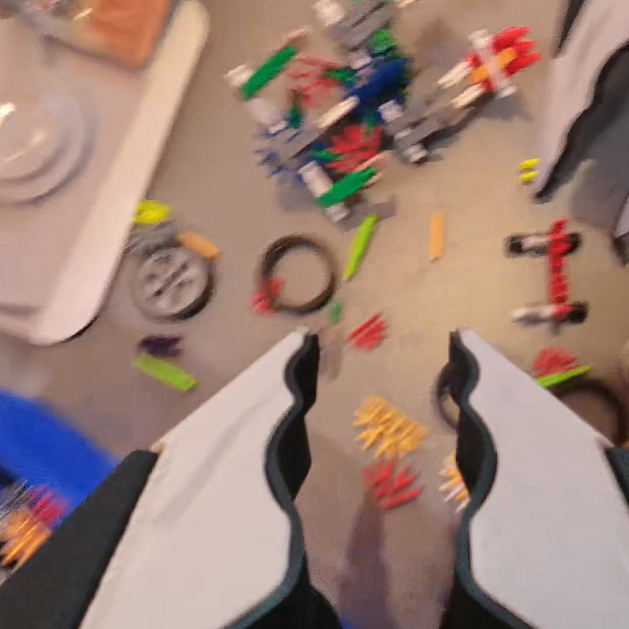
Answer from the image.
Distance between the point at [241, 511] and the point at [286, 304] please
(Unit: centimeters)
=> Somewhere around 23.3 cm.
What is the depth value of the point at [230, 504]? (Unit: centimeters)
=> Close to 8.2 cm.
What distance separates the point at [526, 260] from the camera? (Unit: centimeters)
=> 29.4 cm or so.
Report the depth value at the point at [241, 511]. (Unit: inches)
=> The point at [241, 511] sits about 3.2 in away.
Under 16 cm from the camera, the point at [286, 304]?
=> No.
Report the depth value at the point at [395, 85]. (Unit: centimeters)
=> Maybe 31.0 cm.
